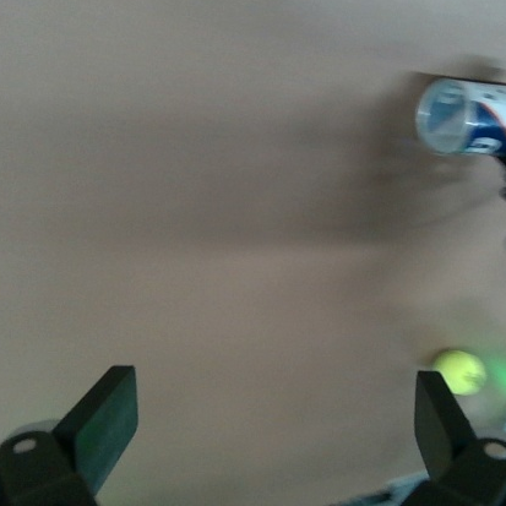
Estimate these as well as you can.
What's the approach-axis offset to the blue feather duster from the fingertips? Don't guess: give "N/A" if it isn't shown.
N/A

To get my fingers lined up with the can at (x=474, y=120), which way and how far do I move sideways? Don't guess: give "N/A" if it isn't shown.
right: 0.158 m

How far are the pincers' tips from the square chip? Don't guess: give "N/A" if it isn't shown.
N/A

